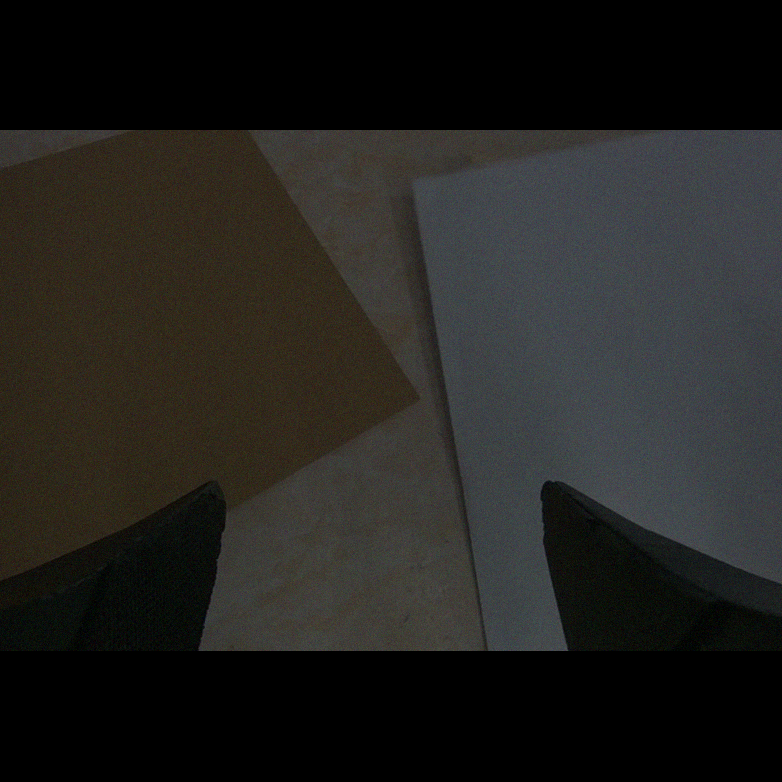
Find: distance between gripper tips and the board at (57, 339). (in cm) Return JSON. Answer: {"answer_cm": 33.5}
